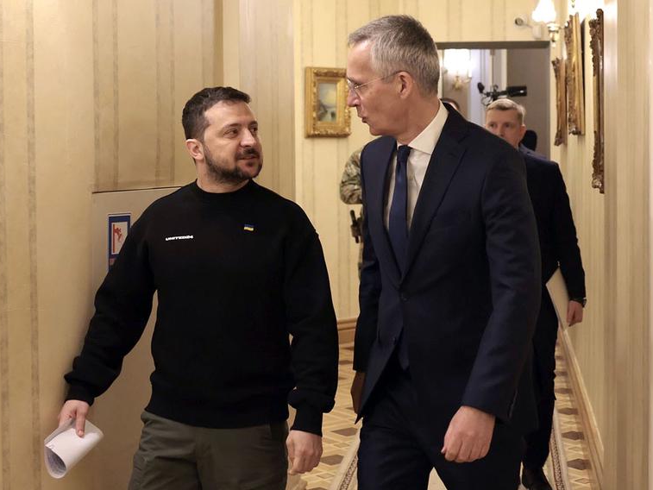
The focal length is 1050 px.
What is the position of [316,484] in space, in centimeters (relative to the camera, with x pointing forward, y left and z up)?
(526, 5, -120)

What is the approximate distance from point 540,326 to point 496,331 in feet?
7.39

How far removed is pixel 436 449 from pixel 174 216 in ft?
3.33

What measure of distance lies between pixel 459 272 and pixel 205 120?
0.94m

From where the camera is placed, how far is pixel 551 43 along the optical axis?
10.1 metres

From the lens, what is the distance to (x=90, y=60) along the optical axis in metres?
3.21

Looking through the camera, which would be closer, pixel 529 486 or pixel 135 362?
pixel 135 362

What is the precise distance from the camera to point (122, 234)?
3.46 meters

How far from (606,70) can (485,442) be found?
6.03 ft

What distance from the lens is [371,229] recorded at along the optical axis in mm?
2854

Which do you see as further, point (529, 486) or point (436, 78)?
point (529, 486)

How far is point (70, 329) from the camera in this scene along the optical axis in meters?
3.10

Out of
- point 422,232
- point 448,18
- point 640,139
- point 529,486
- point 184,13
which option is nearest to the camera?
point 422,232

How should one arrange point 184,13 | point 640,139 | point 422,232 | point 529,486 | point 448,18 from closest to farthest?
1. point 422,232
2. point 640,139
3. point 184,13
4. point 529,486
5. point 448,18

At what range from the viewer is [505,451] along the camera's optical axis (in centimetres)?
273

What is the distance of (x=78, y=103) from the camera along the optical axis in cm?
313

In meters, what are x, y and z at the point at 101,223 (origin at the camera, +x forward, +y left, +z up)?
(3.33, 0.71, 0.07)

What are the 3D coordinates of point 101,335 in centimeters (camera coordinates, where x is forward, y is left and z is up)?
(308, 66, -26)

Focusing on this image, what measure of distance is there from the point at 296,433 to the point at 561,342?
22.9 feet

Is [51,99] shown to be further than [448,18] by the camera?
No

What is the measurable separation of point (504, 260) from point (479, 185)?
21 cm

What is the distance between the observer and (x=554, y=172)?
4.79m

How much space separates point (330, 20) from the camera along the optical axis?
9.48 m
